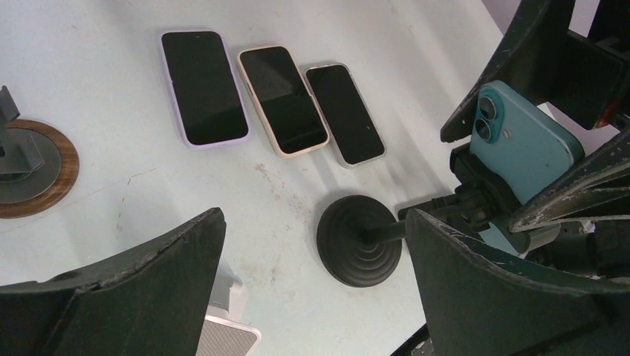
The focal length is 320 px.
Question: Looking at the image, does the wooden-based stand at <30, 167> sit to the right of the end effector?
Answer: no

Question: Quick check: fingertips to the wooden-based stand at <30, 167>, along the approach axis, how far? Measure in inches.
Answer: 3.2 inches more.

